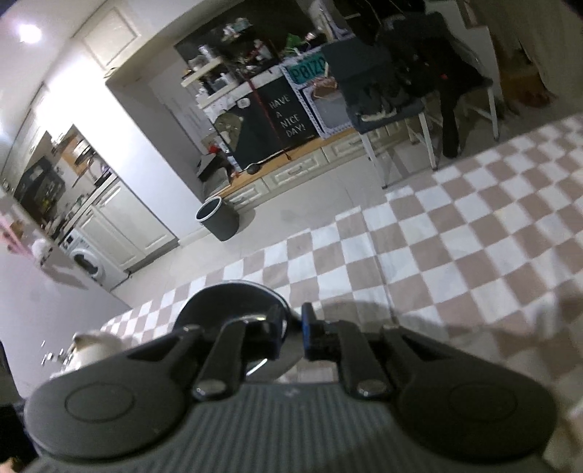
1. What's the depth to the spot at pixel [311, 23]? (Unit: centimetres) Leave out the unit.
144.9
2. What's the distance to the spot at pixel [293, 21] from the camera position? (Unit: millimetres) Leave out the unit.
1444
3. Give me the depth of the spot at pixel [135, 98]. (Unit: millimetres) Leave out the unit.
1560
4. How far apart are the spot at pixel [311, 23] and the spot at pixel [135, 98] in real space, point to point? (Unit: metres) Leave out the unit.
1.412
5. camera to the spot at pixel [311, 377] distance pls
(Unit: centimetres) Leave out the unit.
25.3
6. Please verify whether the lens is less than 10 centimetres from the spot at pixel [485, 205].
No
